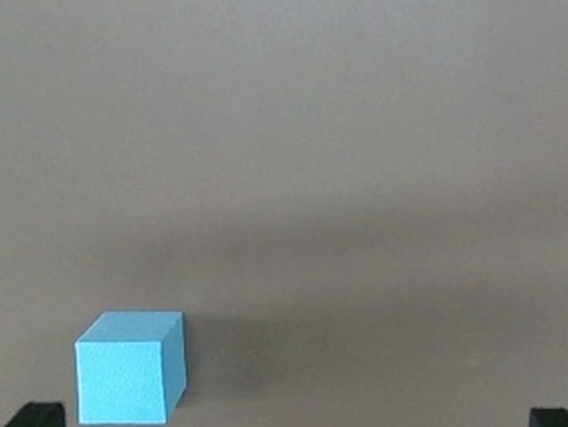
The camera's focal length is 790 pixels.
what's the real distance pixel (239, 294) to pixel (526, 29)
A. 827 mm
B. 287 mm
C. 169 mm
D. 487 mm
B
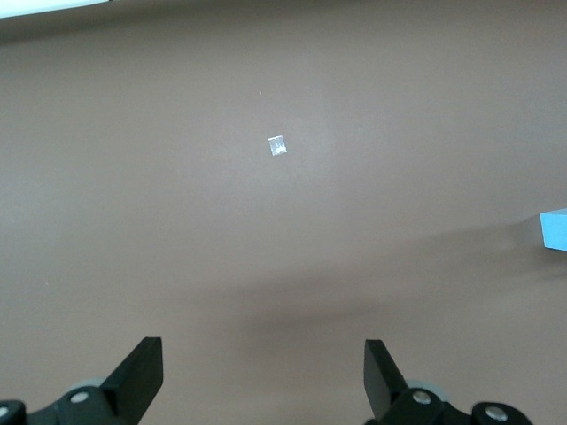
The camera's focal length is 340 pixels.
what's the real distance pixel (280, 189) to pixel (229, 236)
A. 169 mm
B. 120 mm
B
